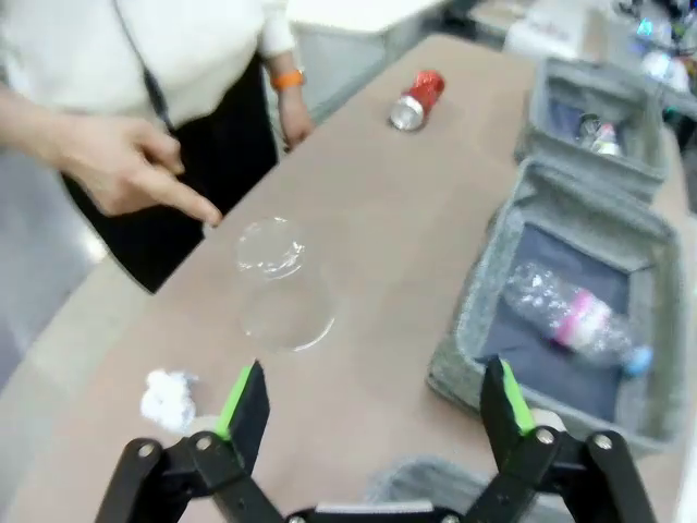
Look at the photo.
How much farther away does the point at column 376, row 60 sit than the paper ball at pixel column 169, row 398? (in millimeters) By about 1787 millimetres.
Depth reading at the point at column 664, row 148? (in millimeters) The camera is 434 millimetres from the point at column 664, row 148.
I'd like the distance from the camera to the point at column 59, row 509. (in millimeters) Roughly 248 millimetres.
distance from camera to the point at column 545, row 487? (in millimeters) 85 millimetres from the camera.
